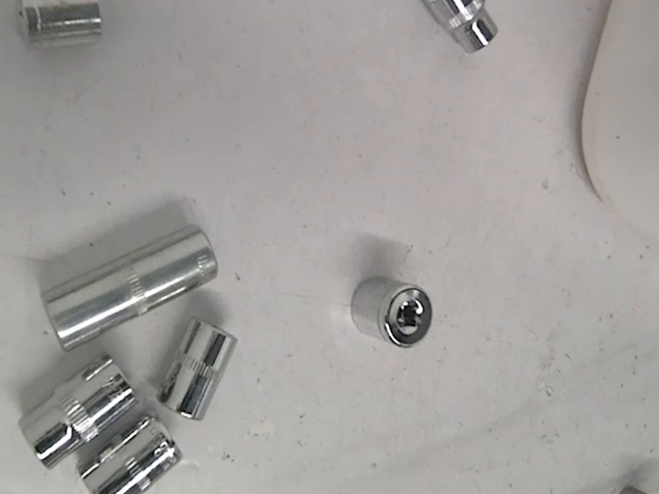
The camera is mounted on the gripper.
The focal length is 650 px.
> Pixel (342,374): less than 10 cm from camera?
No
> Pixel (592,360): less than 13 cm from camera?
No
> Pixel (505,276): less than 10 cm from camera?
No
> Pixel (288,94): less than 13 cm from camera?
No
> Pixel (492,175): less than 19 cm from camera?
No
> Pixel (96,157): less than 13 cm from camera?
No
